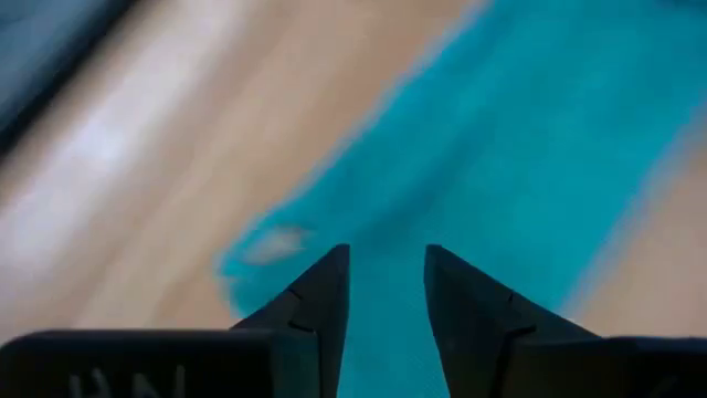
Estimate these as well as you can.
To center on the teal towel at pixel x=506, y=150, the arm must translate right.
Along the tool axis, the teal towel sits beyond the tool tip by 8 centimetres.
